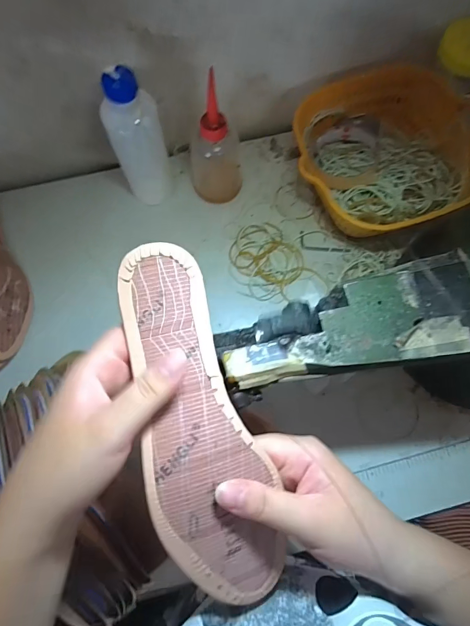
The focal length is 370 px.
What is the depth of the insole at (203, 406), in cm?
23.9
